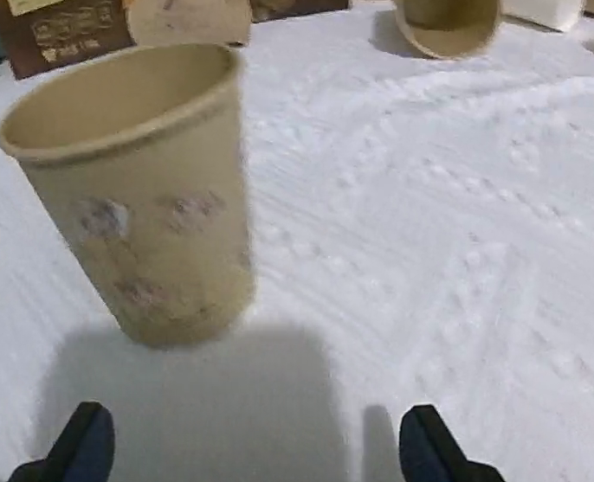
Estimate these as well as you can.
camera-nearest of the spot at pixel x=306, y=232 and the spot at pixel x=275, y=476 ... the spot at pixel x=275, y=476
spatial distance the spot at pixel x=106, y=159 to the spot at pixel x=135, y=349 ... 8 centimetres
the spot at pixel x=242, y=324 minus the spot at pixel x=106, y=159 depth ... 6 centimetres
the spot at pixel x=198, y=70 depth (from camera) ... 16 centimetres
the spot at pixel x=135, y=349 distance from viewpoint ... 17 centimetres
depth reading for the spot at pixel x=454, y=160 ... 24 centimetres
